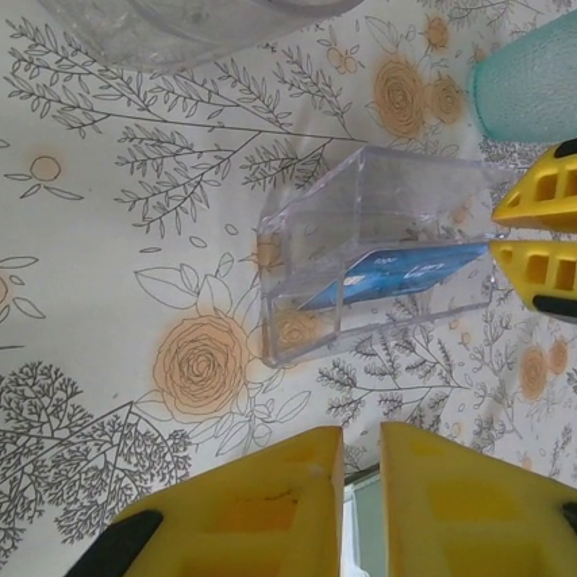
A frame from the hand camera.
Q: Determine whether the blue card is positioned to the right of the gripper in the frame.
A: yep
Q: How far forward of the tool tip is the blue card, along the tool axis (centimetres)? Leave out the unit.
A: 13.5
